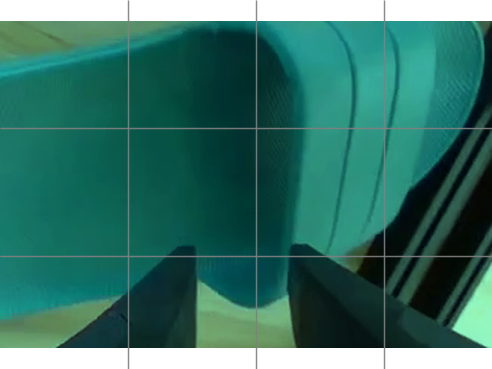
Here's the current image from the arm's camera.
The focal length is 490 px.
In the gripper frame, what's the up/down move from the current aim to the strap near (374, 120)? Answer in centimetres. Offset is 2.1 centimetres up.
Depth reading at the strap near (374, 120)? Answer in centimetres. Approximately 15.1 centimetres.
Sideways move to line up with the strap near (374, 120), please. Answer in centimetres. 4.1 centimetres right, more or less.
